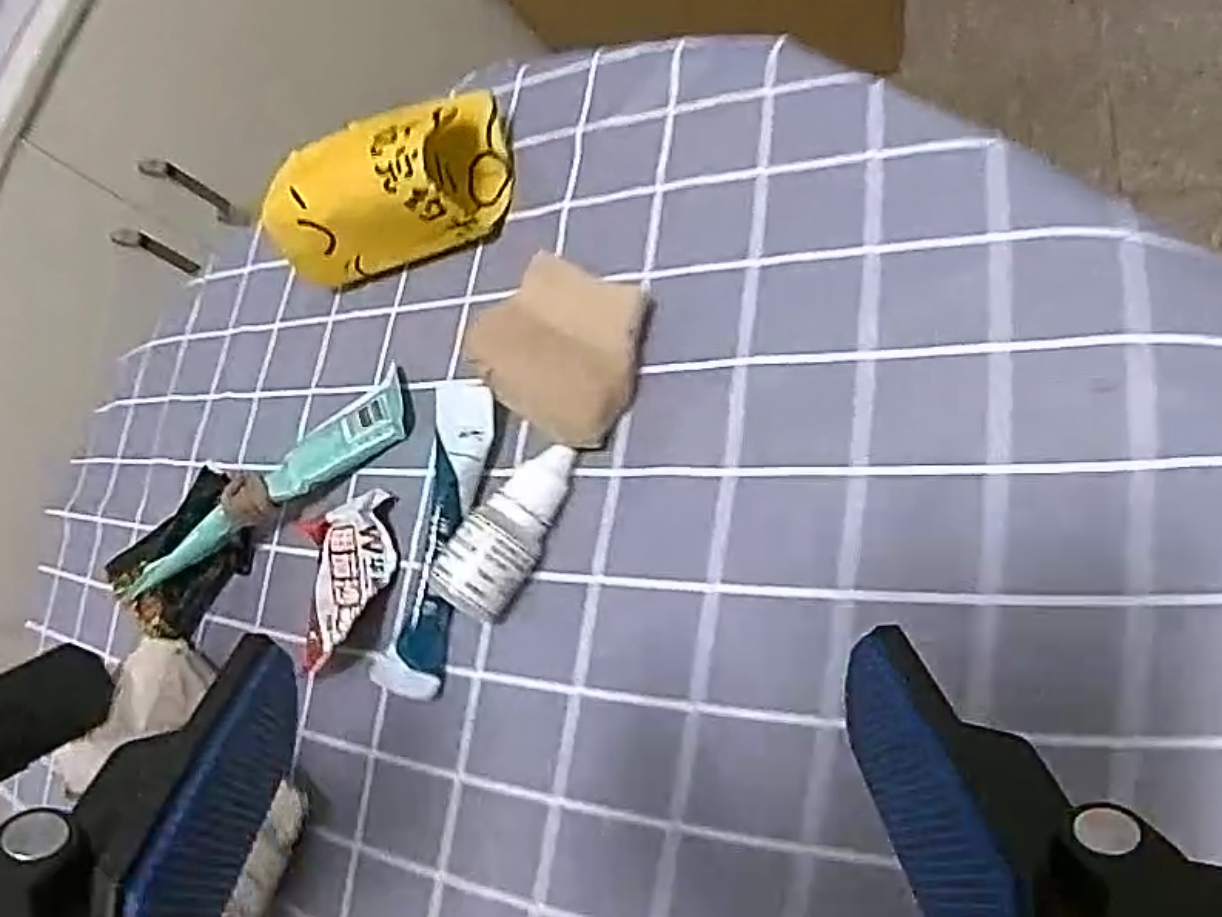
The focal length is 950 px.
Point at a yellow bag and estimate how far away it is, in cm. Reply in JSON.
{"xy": [416, 182], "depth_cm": 32.6}
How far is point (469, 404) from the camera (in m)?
0.313
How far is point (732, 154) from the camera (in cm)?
30.8
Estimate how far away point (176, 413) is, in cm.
44.1
